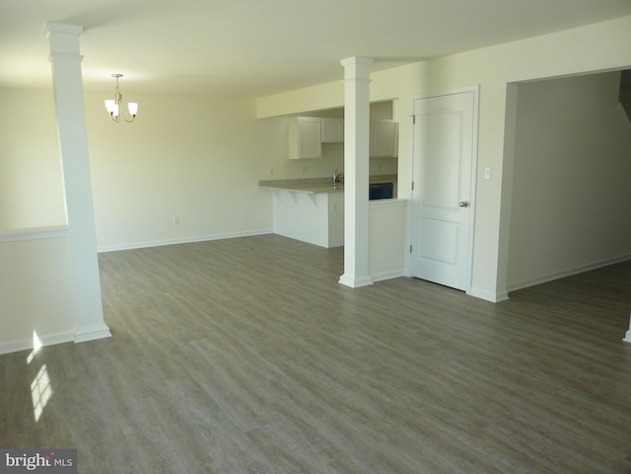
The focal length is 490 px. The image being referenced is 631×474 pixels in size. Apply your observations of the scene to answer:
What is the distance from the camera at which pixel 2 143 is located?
6.64 m

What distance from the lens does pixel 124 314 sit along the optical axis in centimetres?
455

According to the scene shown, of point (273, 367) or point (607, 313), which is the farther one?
point (607, 313)

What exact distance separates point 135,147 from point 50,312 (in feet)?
13.9

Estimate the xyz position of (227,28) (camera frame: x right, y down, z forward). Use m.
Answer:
(-0.68, -1.60, 3.73)

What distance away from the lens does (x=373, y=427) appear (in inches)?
104

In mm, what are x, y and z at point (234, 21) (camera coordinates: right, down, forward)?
(-593, -1571, 3537)

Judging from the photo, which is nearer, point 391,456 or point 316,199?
point 391,456

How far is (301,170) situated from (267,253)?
2.41m

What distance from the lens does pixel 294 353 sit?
363cm

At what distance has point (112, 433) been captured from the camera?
2605mm

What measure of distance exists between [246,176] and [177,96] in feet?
5.73

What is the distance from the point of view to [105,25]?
11.8ft

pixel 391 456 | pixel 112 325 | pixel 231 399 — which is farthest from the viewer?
pixel 112 325

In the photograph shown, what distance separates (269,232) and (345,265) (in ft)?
12.0

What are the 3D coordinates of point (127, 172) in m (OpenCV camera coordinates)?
(-2.91, -1.00, 7.52)

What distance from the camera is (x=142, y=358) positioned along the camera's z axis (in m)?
3.56

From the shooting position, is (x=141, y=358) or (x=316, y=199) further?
(x=316, y=199)

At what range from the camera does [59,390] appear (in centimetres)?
309

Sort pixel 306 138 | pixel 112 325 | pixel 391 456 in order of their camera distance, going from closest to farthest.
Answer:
1. pixel 391 456
2. pixel 112 325
3. pixel 306 138

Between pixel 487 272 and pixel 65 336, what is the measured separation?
3.85 m

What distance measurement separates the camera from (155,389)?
10.2ft

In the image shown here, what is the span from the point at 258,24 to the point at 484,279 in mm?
3175
